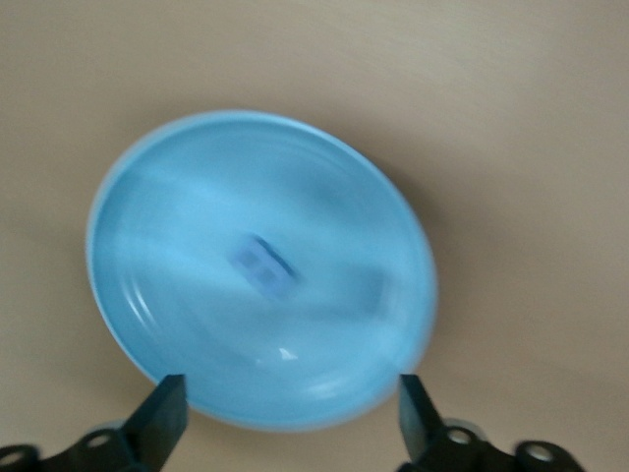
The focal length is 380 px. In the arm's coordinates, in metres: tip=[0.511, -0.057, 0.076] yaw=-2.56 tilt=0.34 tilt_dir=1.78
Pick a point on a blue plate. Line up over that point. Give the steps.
Blue plate: pixel (177, 177)
Spot straight below the gripper: (315, 294)
Offset right in the picture ≈ -0.077 m
Offset up in the picture ≈ 0.072 m
Picture right, in the arm's axes = (cos(yaw), sin(yaw)) = (cos(-2.56), sin(-2.56)) = (-0.836, -0.549)
Picture up, in the arm's axes = (-sin(yaw), cos(yaw)) = (0.549, -0.836)
Move = offset right · picture right + offset up · picture up = -0.077 · (-0.836, -0.549) + 0.072 · (0.549, -0.836) = (0.104, -0.018) m
New position = tip + move = (0.511, -0.057) + (0.104, -0.018) = (0.615, -0.075) m
Length of the move = √(0.104² + (-0.018)²) = 0.106 m
Lined up before moving (within 0.02 m)? 0.106 ≥ 0.02, so no
